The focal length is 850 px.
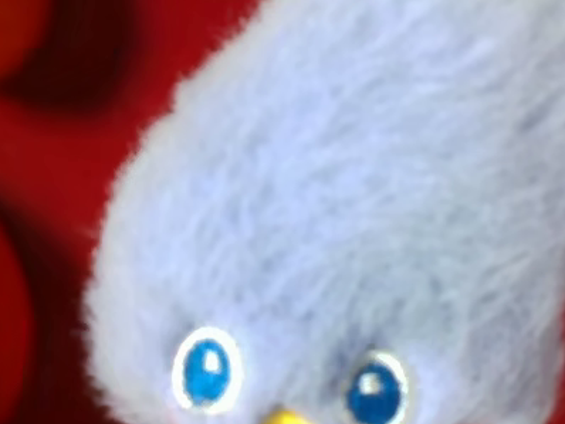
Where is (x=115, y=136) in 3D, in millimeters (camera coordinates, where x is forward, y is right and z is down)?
(268, -52, -23)

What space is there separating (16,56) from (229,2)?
6.8 centimetres

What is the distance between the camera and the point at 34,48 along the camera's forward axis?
0.267 meters

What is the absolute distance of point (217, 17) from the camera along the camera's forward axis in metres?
0.248

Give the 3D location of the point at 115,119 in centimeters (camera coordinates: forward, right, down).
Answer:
(26.6, -5.2, -2.9)

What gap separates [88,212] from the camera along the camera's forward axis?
0.912ft

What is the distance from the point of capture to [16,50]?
0.259 metres

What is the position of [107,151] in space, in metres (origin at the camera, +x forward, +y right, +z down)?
(0.270, -0.055, -0.019)

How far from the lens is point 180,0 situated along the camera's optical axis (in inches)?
9.80

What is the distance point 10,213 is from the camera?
11.31 inches

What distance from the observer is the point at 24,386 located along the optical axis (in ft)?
1.002

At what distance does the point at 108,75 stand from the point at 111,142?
21 millimetres

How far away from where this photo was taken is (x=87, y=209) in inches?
10.94

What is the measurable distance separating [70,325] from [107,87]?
0.084 m

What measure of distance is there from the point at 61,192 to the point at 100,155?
0.065ft

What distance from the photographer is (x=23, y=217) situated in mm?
286
